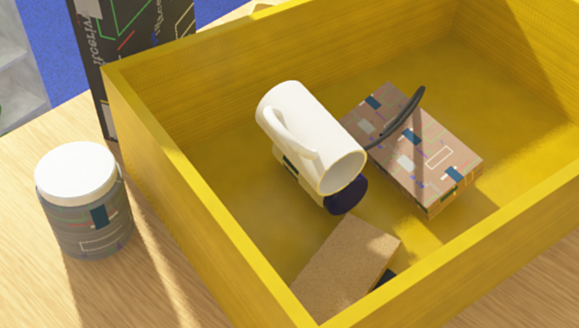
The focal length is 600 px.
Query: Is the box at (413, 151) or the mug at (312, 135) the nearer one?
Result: mug
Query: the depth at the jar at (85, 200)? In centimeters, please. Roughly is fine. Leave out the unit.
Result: 62
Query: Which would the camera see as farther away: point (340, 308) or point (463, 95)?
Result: point (463, 95)
